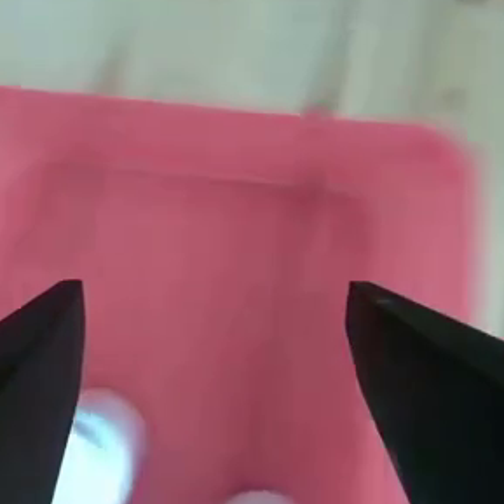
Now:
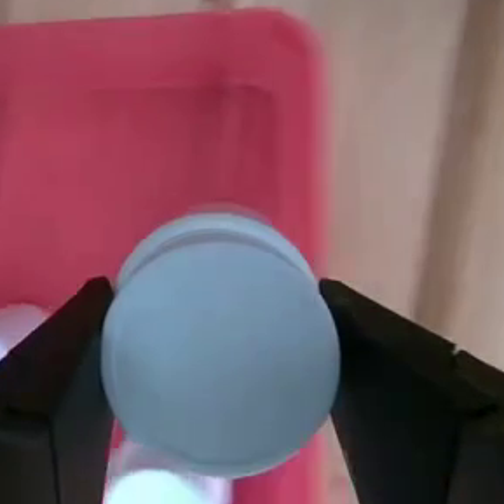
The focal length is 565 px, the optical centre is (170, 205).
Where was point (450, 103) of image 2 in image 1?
out of view
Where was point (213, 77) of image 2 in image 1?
[314, 180]
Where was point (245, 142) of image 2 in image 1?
[339, 244]
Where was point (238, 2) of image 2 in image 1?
[340, 115]
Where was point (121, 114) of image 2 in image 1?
[220, 203]
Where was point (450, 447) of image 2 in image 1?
on the gripper
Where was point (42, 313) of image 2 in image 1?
[116, 399]
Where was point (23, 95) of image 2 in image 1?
[122, 172]
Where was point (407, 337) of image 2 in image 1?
on the gripper
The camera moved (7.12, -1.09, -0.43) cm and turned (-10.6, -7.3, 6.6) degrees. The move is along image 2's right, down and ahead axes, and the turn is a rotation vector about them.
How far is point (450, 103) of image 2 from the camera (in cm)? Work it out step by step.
In image 1: out of view, so can't triangulate
Estimated depth ≈ 22.0 cm
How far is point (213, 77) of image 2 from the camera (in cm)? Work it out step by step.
In image 1: (314, 180)
Lens distortion: small
With the camera's turn undone = (314, 180) rotated by (10.6, 7.3, -6.6) degrees = (389, 48)
Disparity in x = 389 - 213 = 176 px
Pixels from centre = 389 - 170 = 219 px
Depth = (focal length · move right - pixels from centre · move ahead) / disparity = (565 · 7.12 - 219 · (-0.43)) / 176 = (4022.8 - (-94.17)) / 176 = 4116.97 / 176 = 23.4 cm
